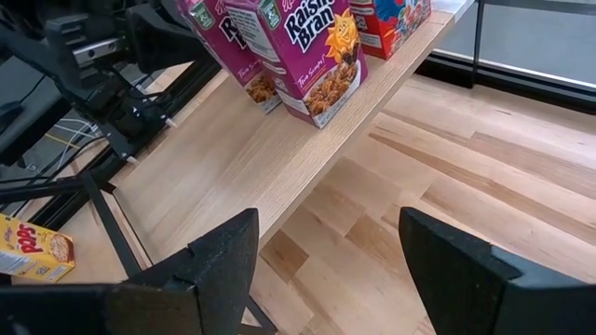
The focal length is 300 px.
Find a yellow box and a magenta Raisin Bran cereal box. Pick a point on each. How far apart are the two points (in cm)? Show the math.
Yellow box: at (35, 249), depth ≈ 48.1 cm
Magenta Raisin Bran cereal box: at (299, 33), depth ≈ 20.8 cm
Difference across the image ≈ 48.4 cm
Depth difference = 48.1 - 20.8 = 27.3 cm
Total distance = sqrt(difference across the image^2 + depth difference^2) = sqrt(48.4^2 + 27.3^2) = 55.6 cm
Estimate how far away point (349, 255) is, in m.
0.356
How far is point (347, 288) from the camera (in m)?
0.337
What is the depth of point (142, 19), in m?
0.271
